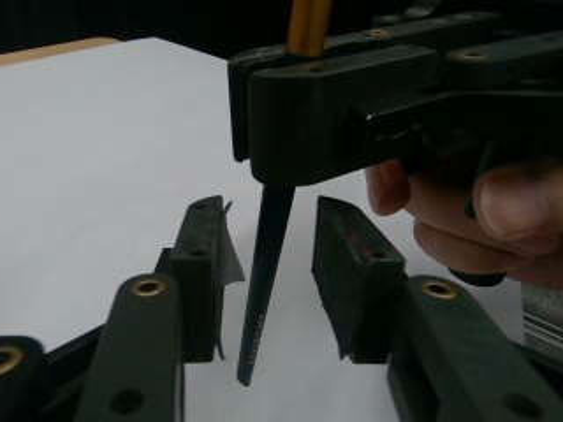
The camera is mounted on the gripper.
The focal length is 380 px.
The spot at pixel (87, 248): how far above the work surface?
about 0.0 centimetres
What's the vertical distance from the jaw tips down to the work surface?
about 8.1 centimetres
